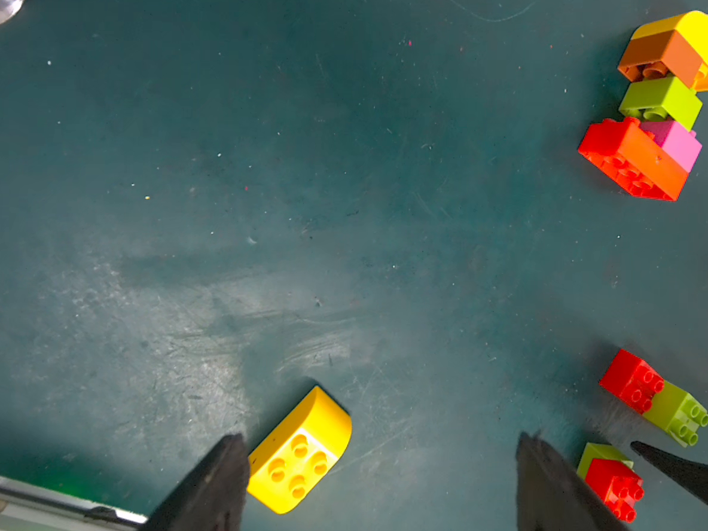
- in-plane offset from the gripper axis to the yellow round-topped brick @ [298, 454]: 47 mm left, 105 mm down
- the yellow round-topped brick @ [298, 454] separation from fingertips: 139 mm
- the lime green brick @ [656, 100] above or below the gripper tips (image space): above
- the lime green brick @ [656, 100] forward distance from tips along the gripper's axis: 186 mm
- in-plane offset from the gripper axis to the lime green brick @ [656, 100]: 162 mm right, 47 mm up
